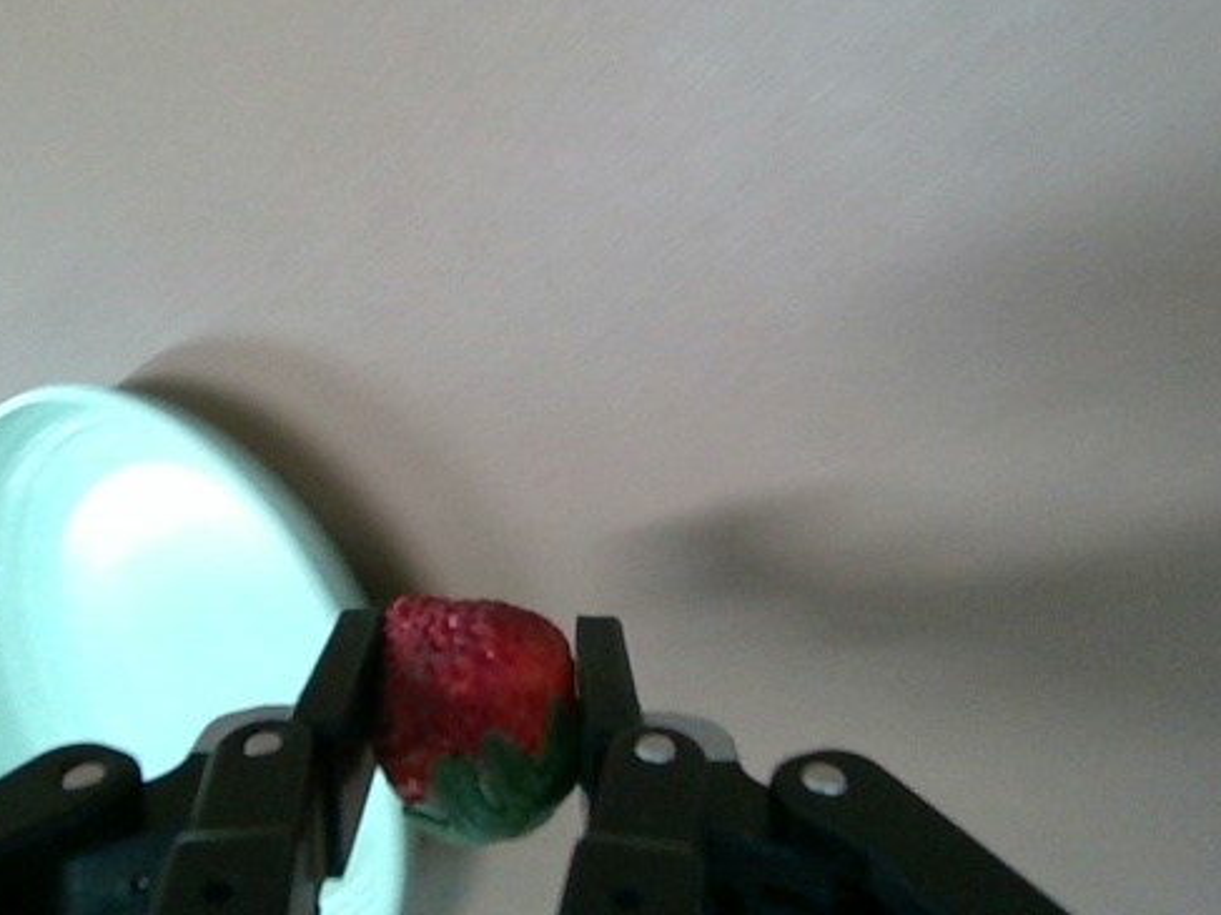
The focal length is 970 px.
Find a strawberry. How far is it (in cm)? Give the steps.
Location: (475, 740)
Edge pixels: (470, 843), (485, 601)
Size in the image = √((485 - 470)² + (843 - 601)²) = 242 px
True size ≈ 3.2 cm
Distance = focal length · true size / size in the image = 970 · 3.2 / 242 = 12.8 cm
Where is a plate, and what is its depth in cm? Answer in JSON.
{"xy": [134, 587], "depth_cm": 30.7}
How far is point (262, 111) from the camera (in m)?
0.25
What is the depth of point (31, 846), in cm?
9.9
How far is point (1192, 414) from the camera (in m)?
0.16
